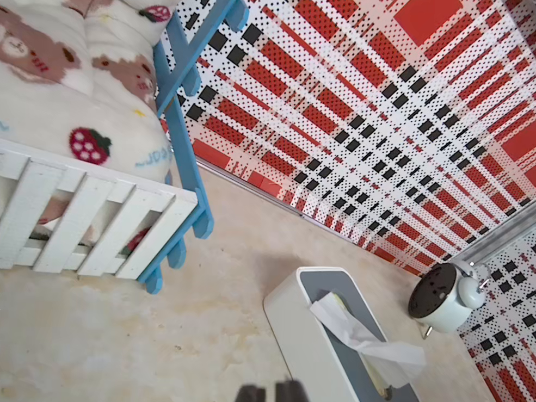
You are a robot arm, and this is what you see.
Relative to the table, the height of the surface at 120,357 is 0.0 centimetres.
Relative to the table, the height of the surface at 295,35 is 20.2 centimetres.
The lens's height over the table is 26.7 centimetres.
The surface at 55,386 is 0.0 centimetres above the table.
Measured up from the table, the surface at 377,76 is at 23.6 centimetres.
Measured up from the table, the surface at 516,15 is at 41.4 centimetres.
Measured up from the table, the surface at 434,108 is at 26.1 centimetres.
